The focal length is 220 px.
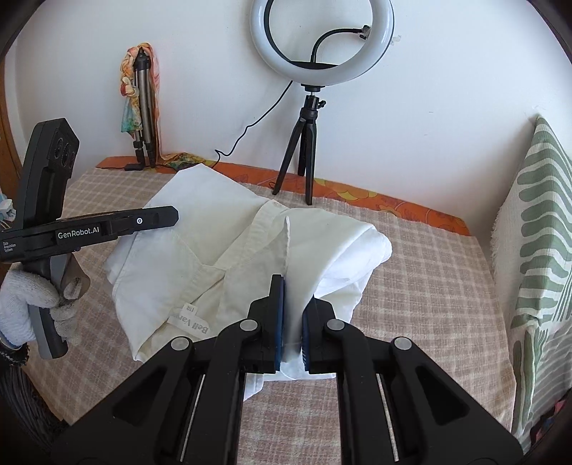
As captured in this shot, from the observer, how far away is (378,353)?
2.57 inches

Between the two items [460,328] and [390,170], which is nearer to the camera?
[460,328]

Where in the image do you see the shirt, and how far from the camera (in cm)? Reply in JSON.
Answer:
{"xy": [222, 247], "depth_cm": 18.7}

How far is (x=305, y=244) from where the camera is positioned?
125 millimetres

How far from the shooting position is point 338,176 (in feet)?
1.565

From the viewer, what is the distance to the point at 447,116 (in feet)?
1.020

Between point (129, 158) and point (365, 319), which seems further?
point (129, 158)

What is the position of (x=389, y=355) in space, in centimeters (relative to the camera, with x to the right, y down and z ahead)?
(3.6, 4.6, 6.3)

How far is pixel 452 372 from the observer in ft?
0.666

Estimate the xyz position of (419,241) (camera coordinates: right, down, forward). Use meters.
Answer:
(0.262, 0.028, 0.385)

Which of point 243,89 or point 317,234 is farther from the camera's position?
point 243,89

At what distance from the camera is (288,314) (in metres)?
0.097

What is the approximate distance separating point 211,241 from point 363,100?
361 millimetres

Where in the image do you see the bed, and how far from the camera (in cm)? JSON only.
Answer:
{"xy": [429, 279], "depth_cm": 32.4}

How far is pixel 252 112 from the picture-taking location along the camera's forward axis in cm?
41.0

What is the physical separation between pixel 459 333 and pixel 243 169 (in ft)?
1.815

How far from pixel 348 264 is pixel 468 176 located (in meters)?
0.487

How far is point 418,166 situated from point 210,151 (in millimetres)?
484

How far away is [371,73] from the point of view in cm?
30.5
